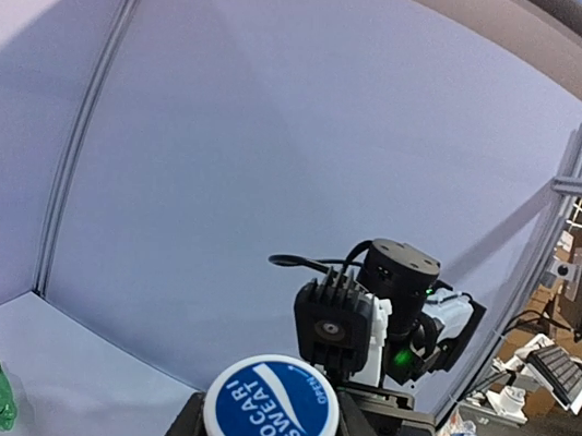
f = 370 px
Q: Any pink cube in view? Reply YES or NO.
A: NO
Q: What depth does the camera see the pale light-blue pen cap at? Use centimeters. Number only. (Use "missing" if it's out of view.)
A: missing
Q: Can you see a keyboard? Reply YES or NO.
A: YES
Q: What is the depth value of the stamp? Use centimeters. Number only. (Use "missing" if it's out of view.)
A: missing
